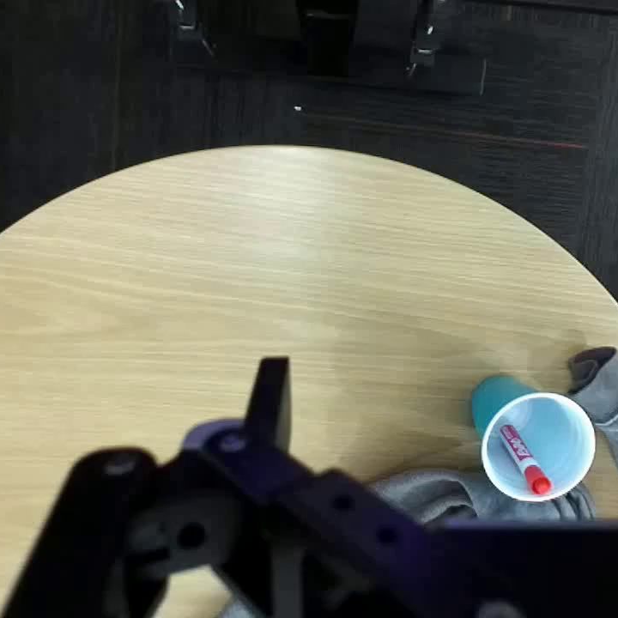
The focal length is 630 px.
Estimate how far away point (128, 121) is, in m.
1.35
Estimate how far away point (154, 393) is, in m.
0.64
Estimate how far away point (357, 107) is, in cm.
136.2
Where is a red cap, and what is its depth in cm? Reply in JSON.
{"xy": [538, 481], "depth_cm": 53.1}
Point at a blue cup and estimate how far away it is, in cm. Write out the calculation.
Pixel: (500, 389)
Edge pixels: (472, 418), (516, 380)
Size in the image = sqrt((516 - 472)**2 + (418 - 380)**2) = 58 px
Real size ~ 5.8 cm
Distance = focal length * real size / size in the image = 630 * 5.8 / 58 = 63.0 cm
